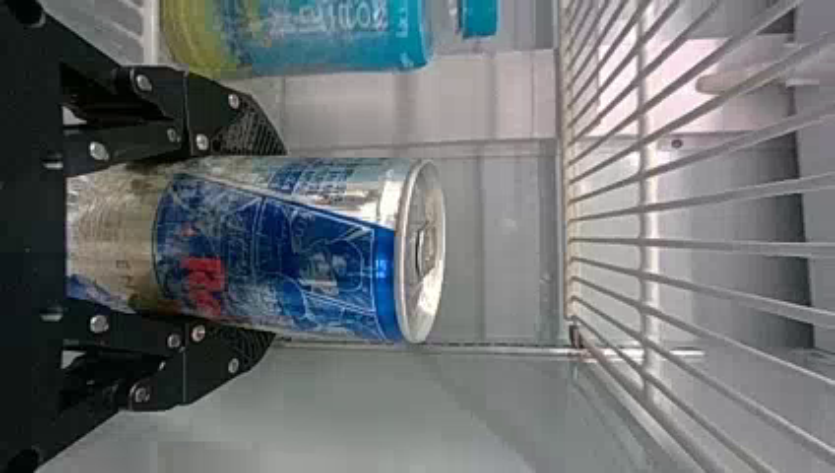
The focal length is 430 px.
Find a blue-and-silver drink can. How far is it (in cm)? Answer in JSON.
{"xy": [296, 253], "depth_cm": 11.4}
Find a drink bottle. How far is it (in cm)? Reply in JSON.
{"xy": [325, 34], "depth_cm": 25.1}
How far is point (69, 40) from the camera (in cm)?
9.5
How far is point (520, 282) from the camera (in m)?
0.407
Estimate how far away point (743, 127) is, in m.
0.369
